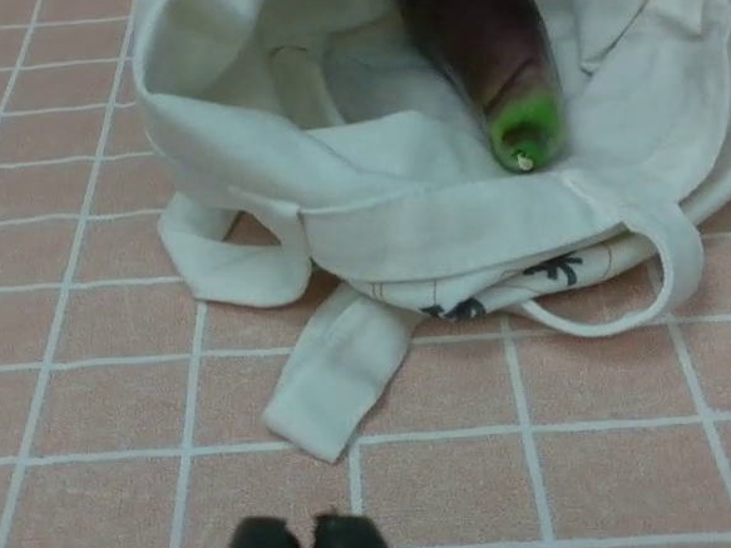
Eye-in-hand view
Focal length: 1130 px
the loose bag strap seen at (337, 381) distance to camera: 32 centimeters.
